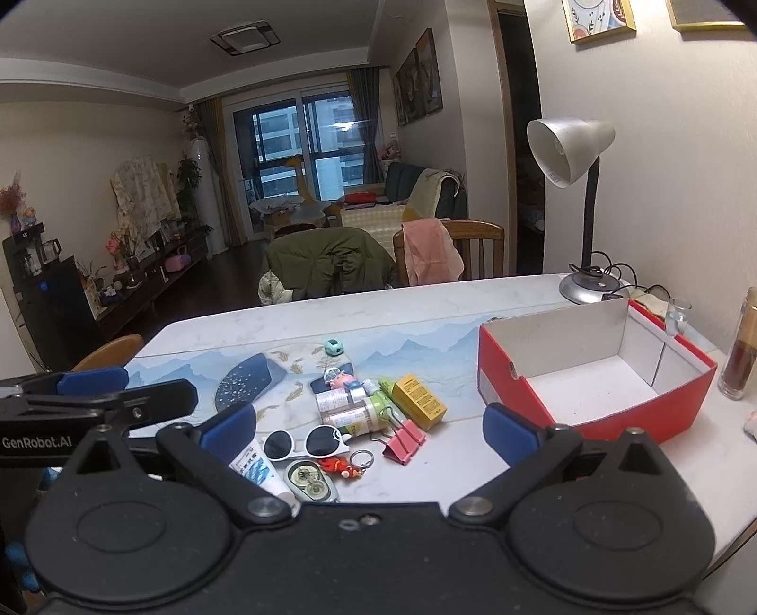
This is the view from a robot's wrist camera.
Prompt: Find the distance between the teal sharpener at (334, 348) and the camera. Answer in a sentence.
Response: The distance between the camera and the teal sharpener at (334, 348) comes out to 629 millimetres.

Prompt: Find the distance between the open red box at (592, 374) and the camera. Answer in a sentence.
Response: The distance between the camera and the open red box at (592, 374) comes out to 479 millimetres.

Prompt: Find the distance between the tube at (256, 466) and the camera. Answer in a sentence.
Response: The distance between the camera and the tube at (256, 466) comes out to 379 millimetres.

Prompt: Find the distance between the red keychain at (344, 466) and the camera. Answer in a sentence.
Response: The distance between the camera and the red keychain at (344, 466) comes out to 385 millimetres.

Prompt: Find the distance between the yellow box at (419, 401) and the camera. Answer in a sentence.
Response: The distance between the camera and the yellow box at (419, 401) comes out to 439 millimetres.

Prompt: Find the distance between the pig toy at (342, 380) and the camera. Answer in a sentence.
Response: The distance between the camera and the pig toy at (342, 380) comes out to 520 millimetres.

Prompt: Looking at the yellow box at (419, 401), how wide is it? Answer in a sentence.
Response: Measured across, the yellow box at (419, 401) comes to 42 millimetres.

